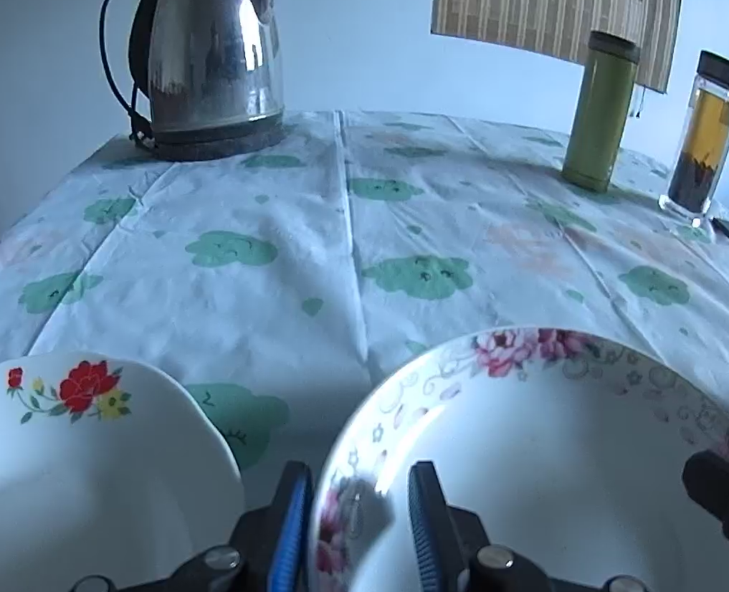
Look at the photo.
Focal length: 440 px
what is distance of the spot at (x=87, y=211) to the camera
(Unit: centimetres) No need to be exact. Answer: Around 33 centimetres
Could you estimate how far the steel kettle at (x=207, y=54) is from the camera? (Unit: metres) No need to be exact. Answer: Around 0.40 metres
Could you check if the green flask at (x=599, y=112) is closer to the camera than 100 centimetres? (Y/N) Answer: Y
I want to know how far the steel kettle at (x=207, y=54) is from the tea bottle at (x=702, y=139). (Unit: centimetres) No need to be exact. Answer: Around 56 centimetres
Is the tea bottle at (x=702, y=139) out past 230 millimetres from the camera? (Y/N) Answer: Y
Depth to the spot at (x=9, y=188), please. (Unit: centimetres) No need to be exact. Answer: Around 159 centimetres
